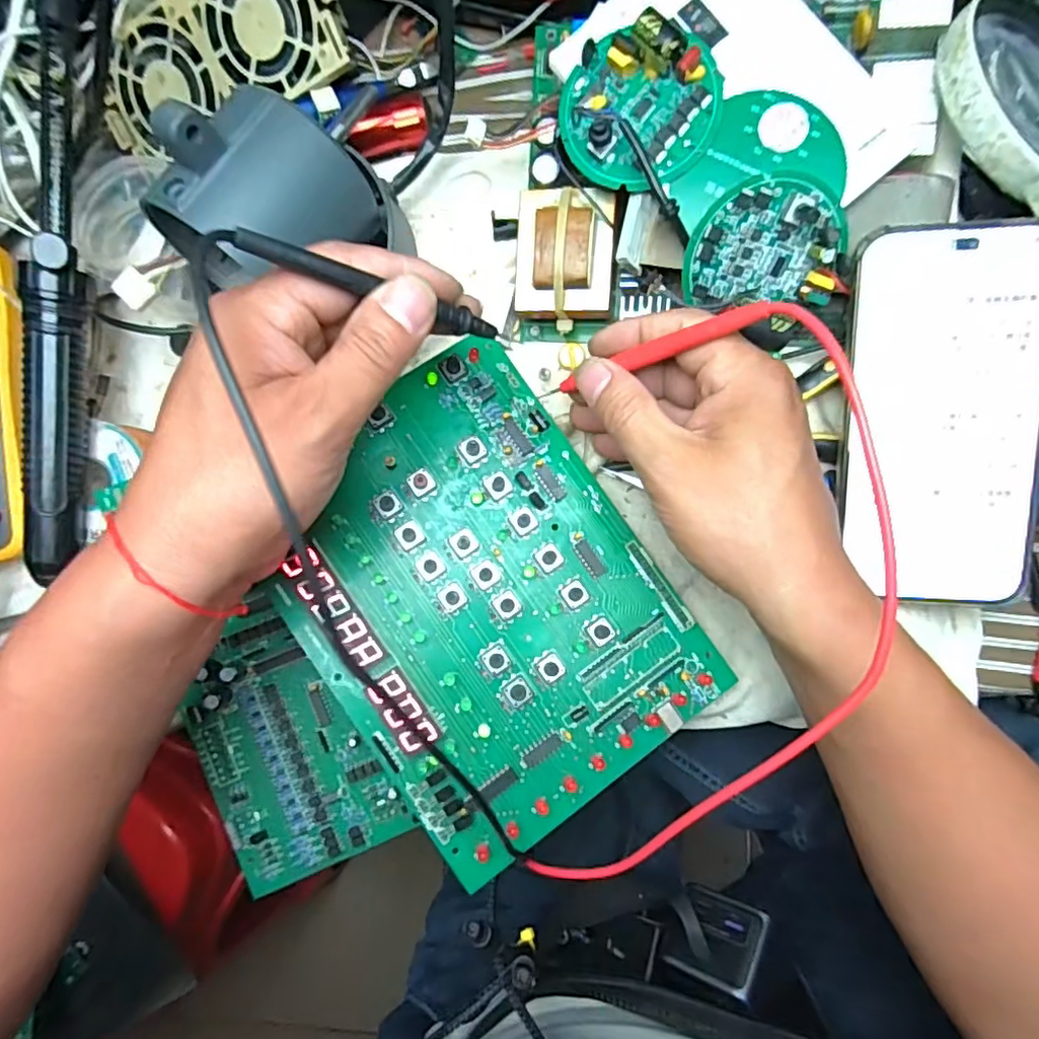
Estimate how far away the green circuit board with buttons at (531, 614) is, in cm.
29.1
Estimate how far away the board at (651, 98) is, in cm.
27.0
